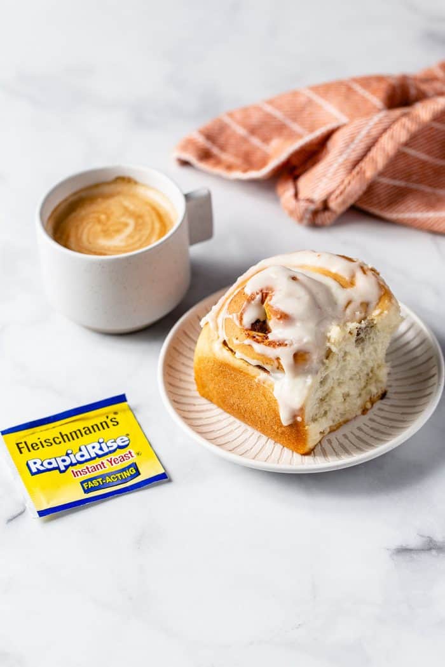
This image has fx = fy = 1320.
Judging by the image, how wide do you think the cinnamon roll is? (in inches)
around 3.8 in
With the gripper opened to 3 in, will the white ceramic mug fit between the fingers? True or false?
false
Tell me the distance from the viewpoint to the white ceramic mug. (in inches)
around 30.0 in
